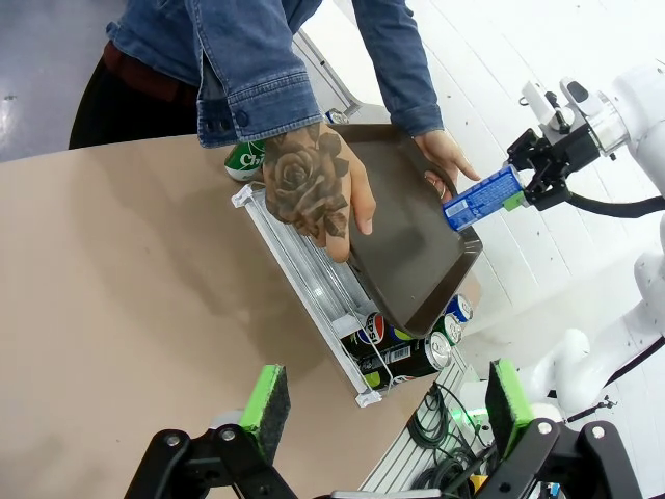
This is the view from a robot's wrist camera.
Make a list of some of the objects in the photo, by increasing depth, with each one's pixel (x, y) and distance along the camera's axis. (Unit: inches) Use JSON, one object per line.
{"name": "black soda can", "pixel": [420, 358], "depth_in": 19.0}
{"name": "black soda can", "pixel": [377, 331], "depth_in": 20.2}
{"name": "green soda can", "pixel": [245, 159], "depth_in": 21.3}
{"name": "white wire rack", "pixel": [329, 291], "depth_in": 23.7}
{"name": "white wire rack", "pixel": [404, 461], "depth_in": 29.8}

